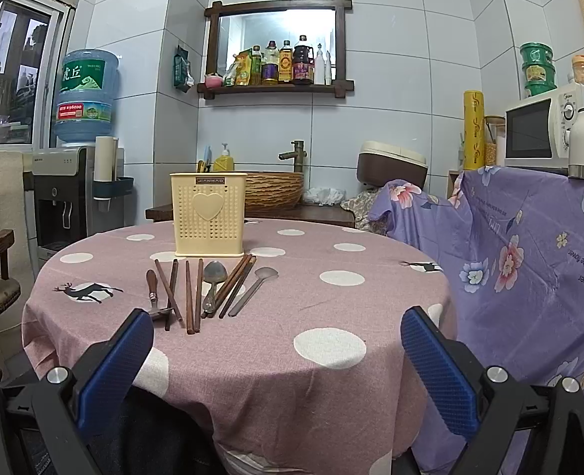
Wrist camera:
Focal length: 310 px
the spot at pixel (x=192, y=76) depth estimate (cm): 131.3
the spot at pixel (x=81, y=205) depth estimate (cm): 91.5
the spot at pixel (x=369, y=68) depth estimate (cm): 128.4
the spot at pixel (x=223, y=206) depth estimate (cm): 53.9
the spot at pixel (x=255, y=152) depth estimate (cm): 145.1
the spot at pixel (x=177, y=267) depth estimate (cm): 48.1
